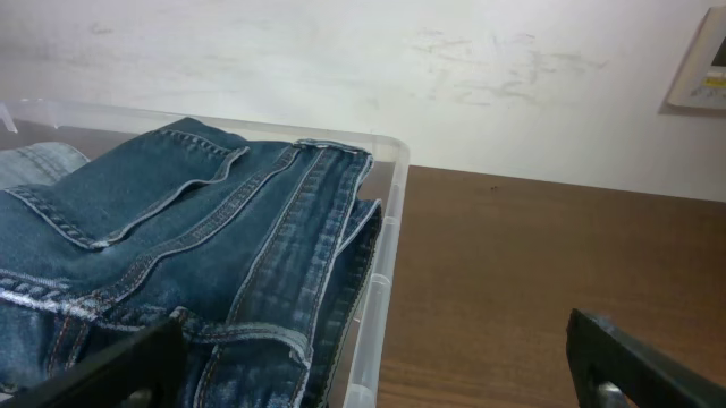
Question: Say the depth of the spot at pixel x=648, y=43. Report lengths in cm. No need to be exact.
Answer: about 49 cm

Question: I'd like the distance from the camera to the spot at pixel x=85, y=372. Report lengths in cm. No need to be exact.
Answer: about 6 cm

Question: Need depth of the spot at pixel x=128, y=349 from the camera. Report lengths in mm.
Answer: about 73 mm

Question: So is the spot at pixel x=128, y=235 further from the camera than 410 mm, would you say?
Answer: no

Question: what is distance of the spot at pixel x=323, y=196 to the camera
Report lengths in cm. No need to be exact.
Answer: about 24 cm

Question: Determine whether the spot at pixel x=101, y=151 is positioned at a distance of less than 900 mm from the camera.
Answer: yes

